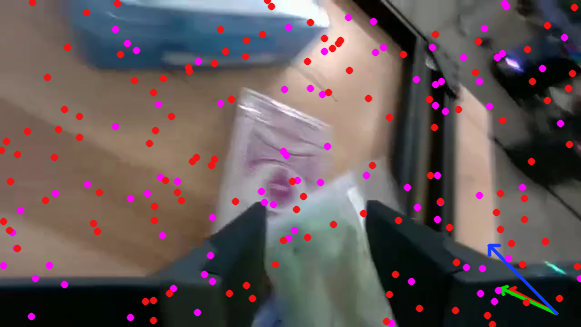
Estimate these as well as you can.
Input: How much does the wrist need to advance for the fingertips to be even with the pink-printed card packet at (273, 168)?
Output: about 0.095 meters
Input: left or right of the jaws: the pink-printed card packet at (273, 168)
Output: left
